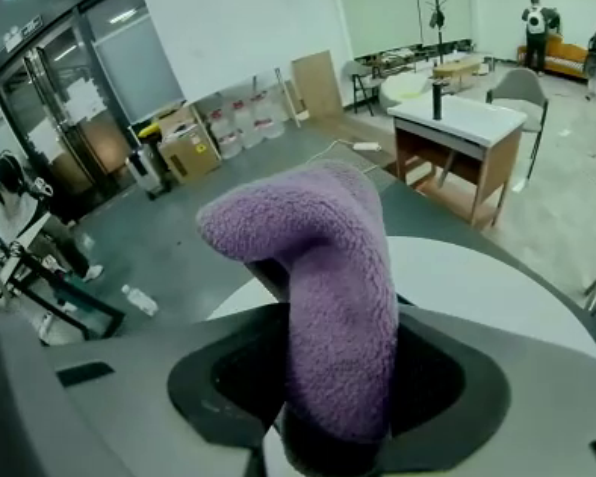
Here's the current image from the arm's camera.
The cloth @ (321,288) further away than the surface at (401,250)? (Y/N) N.
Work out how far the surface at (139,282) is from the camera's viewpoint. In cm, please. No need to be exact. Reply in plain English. From the viewpoint of this photo, the surface at (139,282) is 154 cm away.
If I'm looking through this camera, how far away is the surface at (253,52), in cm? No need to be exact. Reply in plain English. Along the camera's viewing axis, the surface at (253,52) is 229 cm out.
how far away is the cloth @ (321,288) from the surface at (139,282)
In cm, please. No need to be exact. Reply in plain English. The Euclidean distance from the surface at (139,282) to the cloth @ (321,288) measures 188 cm.
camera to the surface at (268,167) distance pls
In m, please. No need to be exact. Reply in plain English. The camera sees the surface at (268,167) at a depth of 2.04 m.
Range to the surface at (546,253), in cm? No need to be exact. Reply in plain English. From where the picture was taken, the surface at (546,253) is about 89 cm away.
